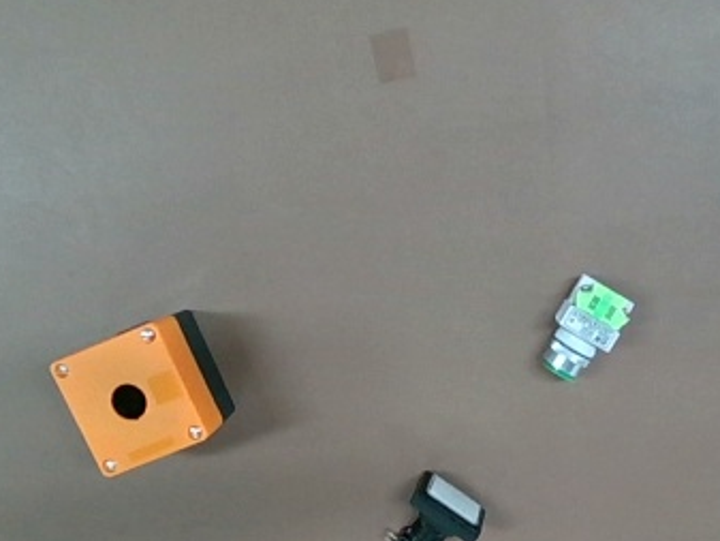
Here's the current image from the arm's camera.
[request] Please report the distance between the lens and the spot at [629, 501].
[reply] It's 53.6 cm away.
[request] Find a green push button. Give the pixel, then the depth in cm. Write "absent" for anything that's not in the picture.
[reply] [584, 326], 50.3 cm
